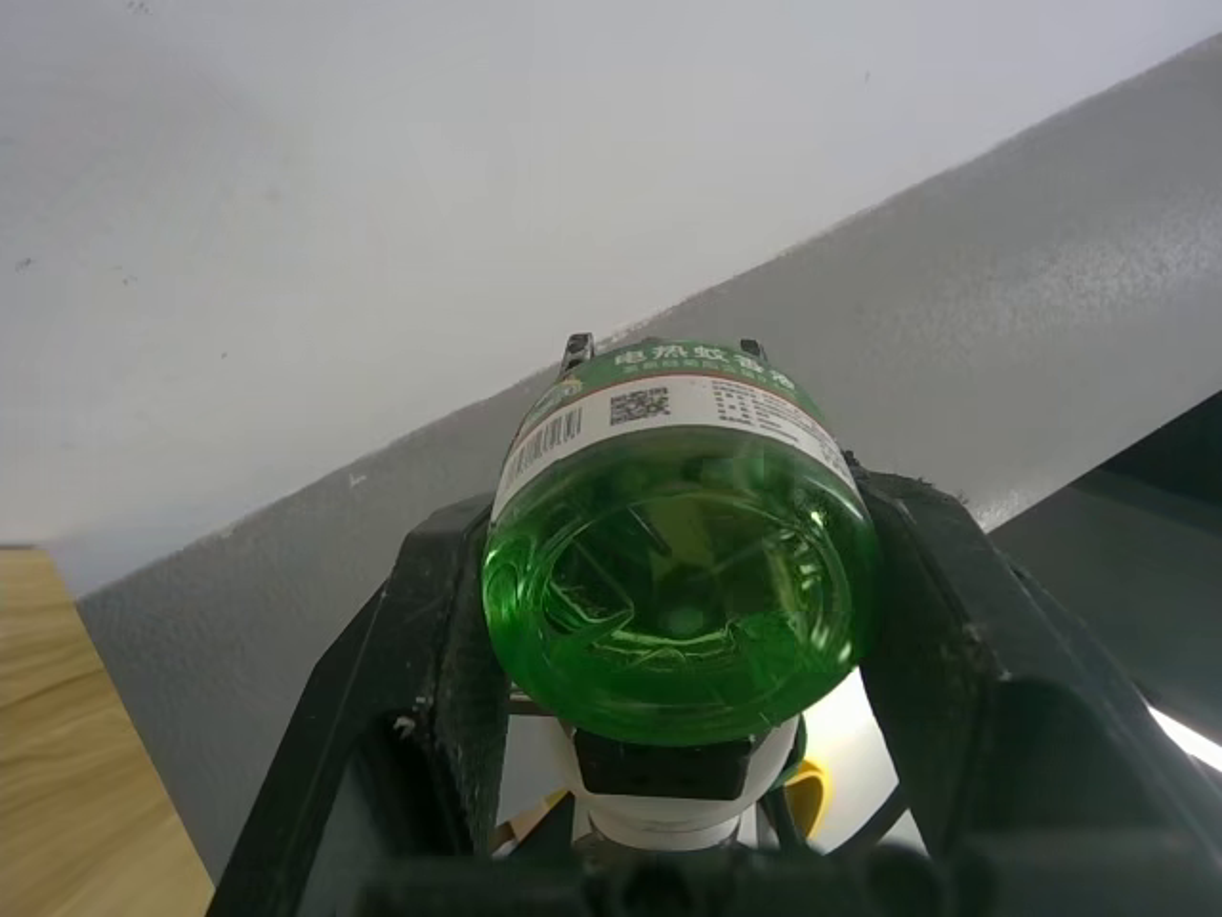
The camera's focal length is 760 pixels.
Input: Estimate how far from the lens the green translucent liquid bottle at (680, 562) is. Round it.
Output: about 0.08 metres
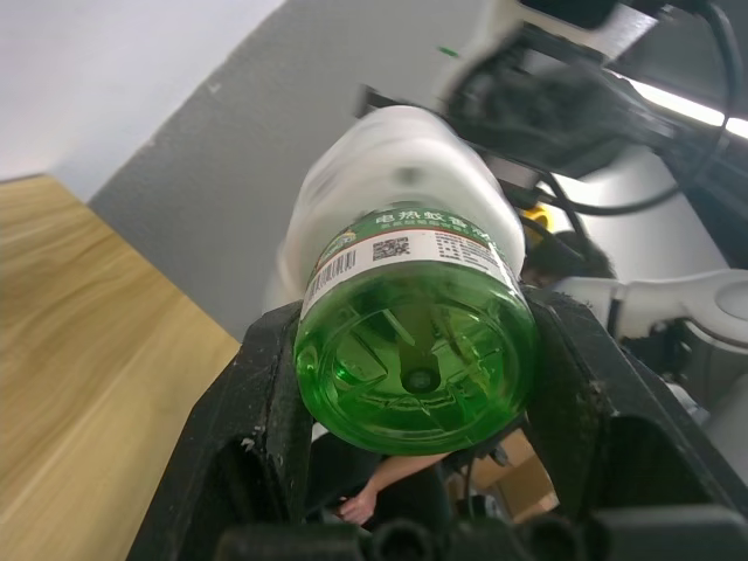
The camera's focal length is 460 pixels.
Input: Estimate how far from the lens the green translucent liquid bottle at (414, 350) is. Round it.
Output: about 0.08 metres
